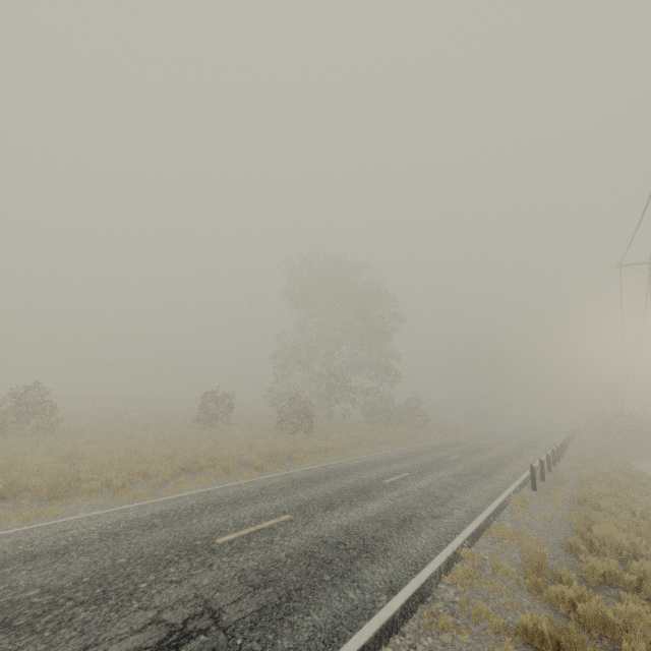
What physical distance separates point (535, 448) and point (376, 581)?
84.5 ft

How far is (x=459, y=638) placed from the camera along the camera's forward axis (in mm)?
5055

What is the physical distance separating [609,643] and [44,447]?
1908 centimetres

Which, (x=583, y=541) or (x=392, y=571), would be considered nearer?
(x=392, y=571)

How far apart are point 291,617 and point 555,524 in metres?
9.51

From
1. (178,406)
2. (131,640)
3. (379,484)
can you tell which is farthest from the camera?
(178,406)

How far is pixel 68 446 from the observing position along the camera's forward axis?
49.5 feet

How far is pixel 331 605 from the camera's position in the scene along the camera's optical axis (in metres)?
5.31

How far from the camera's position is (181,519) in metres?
8.07

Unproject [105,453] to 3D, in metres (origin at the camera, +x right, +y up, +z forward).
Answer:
(-9.24, -5.36, 13.66)

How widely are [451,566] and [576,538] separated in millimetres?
3843

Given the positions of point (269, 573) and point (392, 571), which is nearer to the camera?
point (269, 573)

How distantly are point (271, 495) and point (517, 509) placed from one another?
8293 millimetres

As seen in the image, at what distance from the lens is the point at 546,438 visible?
33.3 metres

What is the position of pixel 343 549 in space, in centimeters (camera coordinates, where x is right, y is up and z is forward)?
(39, -491, 712)

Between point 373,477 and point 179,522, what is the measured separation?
7.79m

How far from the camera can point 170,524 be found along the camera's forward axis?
7734mm

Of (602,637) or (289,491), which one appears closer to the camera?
(602,637)

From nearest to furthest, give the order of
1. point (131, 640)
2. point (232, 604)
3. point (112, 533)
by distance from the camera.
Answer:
point (131, 640), point (232, 604), point (112, 533)

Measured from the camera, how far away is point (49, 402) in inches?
716

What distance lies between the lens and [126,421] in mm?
23594

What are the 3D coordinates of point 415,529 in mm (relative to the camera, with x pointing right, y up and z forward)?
(2359, -5345, 8531)

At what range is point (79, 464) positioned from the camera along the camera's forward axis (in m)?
11.8
